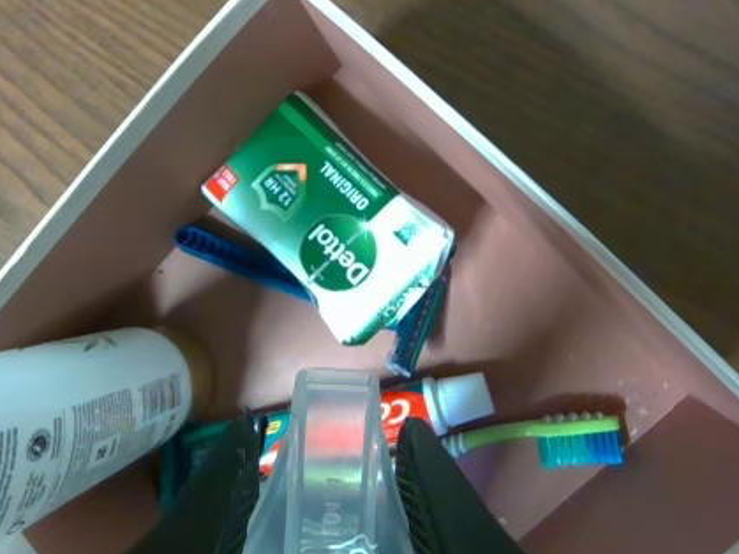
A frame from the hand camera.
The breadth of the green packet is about five centimetres.
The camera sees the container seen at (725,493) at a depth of sixteen centimetres.
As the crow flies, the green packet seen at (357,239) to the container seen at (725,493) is thirteen centimetres.
